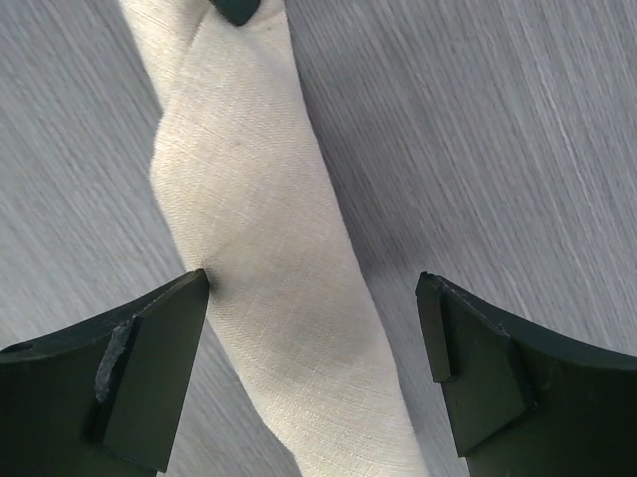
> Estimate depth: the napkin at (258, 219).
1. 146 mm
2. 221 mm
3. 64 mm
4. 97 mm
1
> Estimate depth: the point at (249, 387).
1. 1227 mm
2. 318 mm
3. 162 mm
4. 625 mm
3
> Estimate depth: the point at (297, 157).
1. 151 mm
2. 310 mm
1
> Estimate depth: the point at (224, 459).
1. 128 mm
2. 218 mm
2
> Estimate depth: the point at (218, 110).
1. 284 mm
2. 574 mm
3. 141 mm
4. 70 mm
3
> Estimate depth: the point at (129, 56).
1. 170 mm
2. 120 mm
1
